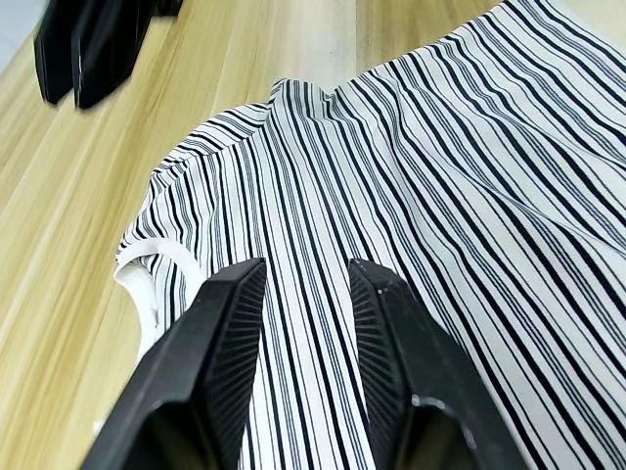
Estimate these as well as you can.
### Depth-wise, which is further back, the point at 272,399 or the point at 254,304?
the point at 272,399

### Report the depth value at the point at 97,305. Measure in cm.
27.4 cm

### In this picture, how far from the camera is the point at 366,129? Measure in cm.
24.9 cm

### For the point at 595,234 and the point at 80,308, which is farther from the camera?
the point at 80,308

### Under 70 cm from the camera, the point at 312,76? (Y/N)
Y

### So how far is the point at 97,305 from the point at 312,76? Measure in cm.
30.5 cm

